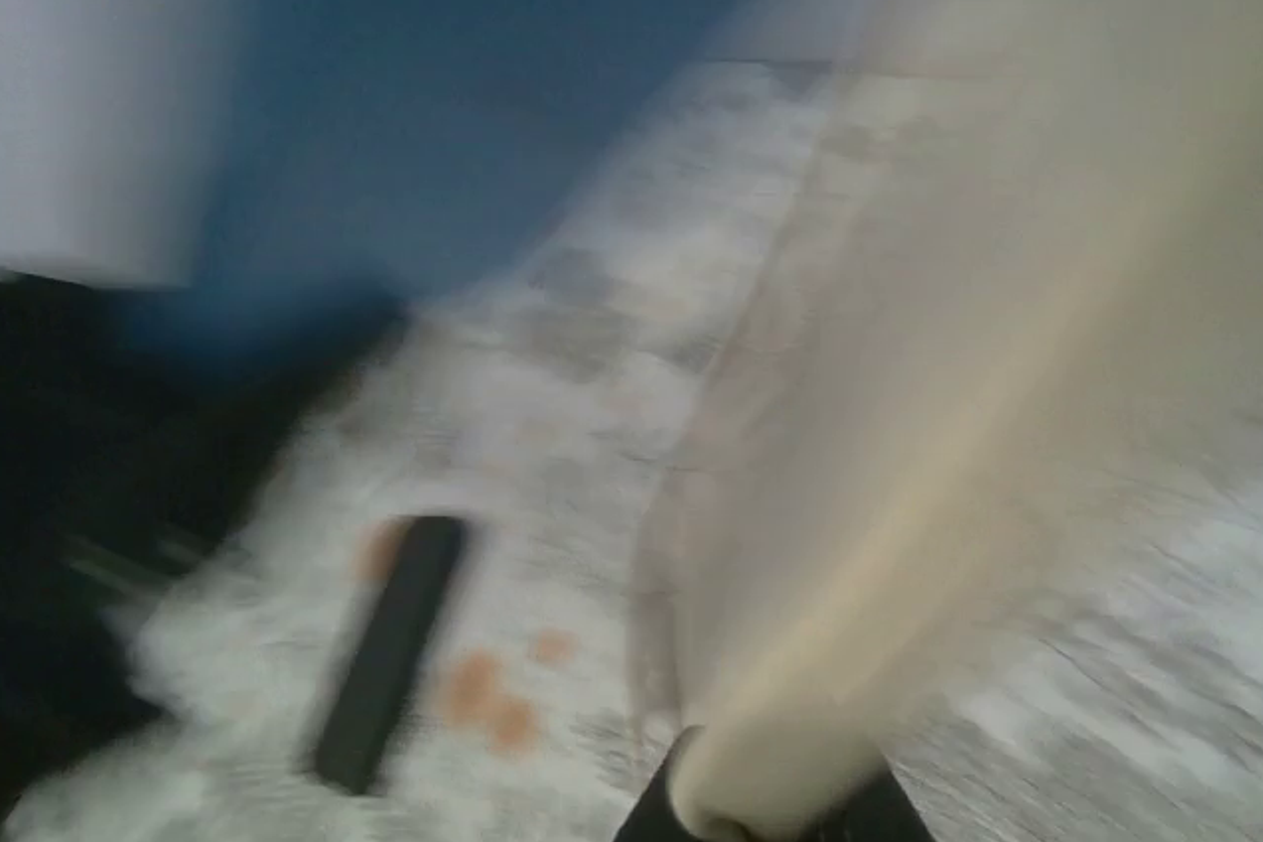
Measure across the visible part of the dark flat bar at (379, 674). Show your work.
Physical size ≈ 14.2 cm
Edges: (339, 785), (438, 517)
Apparent size = √((438 − 339)² + (785 − 517)²) = 286 px
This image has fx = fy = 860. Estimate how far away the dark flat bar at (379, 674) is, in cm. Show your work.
Distance = focal length × physical size / apparent size = 860 × 14.2 / 286 = 42.7 cm
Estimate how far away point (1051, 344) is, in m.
0.33
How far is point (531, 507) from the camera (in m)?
0.44
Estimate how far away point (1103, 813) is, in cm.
24.0
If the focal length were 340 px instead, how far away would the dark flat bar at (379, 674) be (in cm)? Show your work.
Distance = focal length × physical size / apparent size = 340 × 14.2 / 286 = 16.9 cm
